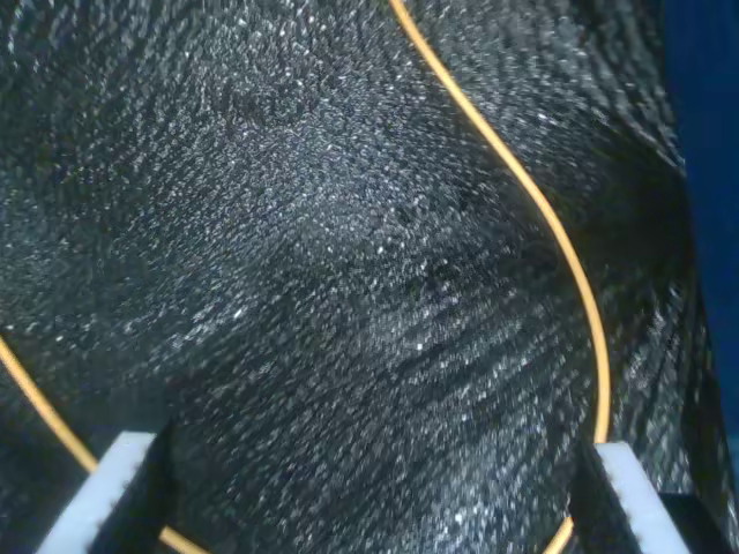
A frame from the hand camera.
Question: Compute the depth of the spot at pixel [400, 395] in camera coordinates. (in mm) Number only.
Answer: 406

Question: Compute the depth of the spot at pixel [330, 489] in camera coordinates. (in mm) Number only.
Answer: 397

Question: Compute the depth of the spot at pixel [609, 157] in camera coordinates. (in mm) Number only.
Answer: 430

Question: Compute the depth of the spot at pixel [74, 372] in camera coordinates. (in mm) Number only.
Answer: 401

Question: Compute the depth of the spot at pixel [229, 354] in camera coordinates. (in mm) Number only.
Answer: 406

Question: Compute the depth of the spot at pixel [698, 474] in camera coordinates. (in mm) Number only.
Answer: 408

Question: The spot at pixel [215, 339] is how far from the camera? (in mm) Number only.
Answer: 407

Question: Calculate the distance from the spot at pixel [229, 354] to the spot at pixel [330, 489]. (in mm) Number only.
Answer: 96

